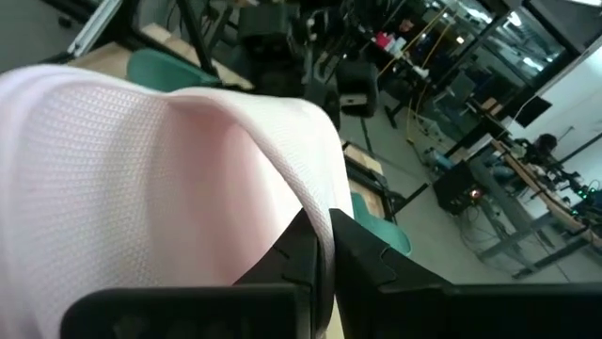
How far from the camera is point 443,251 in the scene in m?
2.765

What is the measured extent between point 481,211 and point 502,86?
1.988 meters

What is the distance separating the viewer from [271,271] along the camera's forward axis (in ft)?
0.208

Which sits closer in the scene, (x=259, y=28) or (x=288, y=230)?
(x=288, y=230)

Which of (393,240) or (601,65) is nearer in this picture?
(393,240)

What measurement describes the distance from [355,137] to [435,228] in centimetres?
128.0

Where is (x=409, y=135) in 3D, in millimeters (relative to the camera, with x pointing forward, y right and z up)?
(4726, 1704, 505)

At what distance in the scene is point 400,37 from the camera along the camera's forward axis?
13.641 feet

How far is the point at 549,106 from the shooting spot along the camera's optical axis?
3459mm

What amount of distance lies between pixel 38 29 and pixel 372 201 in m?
0.772

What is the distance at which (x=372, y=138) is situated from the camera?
3787 mm

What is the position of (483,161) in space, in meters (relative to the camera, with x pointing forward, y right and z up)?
(3.463, 2.093, 0.072)

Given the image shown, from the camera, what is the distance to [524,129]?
3.732 metres

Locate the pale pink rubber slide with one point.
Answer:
(123,188)

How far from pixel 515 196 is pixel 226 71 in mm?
3482

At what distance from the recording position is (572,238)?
2.971m

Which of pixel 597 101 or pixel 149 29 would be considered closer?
pixel 149 29

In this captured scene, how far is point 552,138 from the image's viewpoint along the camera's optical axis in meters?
3.541
